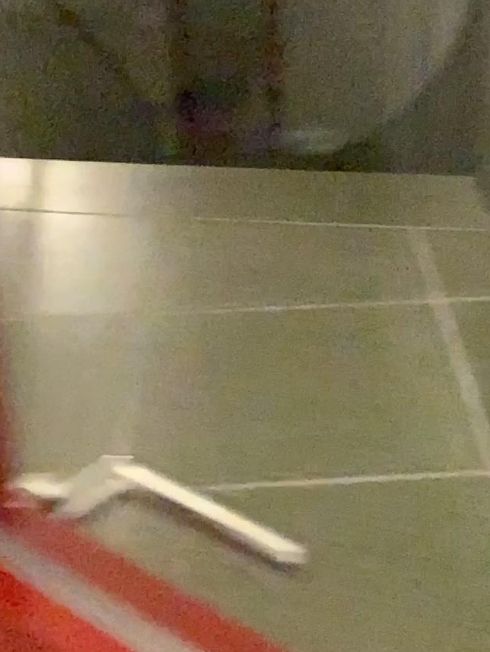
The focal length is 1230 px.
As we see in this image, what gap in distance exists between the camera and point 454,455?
2.41m

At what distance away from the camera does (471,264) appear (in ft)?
10.2

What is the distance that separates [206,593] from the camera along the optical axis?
7.00ft

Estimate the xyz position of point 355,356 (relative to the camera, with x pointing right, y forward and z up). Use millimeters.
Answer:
(249, 2752, -70)

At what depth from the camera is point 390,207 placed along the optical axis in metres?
3.43

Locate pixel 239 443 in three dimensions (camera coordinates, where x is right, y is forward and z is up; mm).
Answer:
(-8, 2474, -234)

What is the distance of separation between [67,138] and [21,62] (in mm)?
316

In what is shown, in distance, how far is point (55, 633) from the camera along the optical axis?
20.0 inches

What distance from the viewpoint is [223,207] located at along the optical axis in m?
3.48

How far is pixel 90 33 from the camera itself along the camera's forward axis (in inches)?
186

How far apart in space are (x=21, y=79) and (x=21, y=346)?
1.88 m

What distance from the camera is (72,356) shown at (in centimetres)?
278

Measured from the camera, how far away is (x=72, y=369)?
108 inches

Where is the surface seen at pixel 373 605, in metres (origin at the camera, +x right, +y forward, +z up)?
(0.22, 2.08, -0.47)
